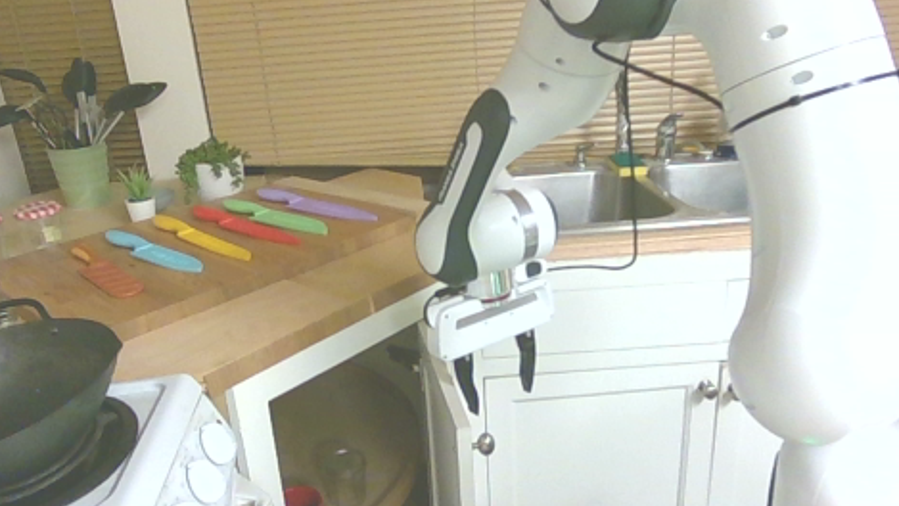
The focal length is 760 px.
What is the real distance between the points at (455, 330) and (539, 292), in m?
0.14
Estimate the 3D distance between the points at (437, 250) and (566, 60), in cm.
26.4
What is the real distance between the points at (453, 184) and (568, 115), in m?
0.15
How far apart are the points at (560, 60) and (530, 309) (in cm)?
44.3
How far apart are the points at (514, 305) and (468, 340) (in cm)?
8.7
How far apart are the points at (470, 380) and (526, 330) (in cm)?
11.1
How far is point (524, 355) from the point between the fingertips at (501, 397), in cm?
7.0
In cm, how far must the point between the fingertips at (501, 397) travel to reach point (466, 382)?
7.3
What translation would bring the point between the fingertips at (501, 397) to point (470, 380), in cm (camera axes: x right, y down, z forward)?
-4.8, -3.2, -4.7
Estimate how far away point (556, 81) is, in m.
0.73
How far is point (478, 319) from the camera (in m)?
1.04
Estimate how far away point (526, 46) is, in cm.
73.0
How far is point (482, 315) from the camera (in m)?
1.04
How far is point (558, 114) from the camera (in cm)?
75.0
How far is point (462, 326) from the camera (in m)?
1.02
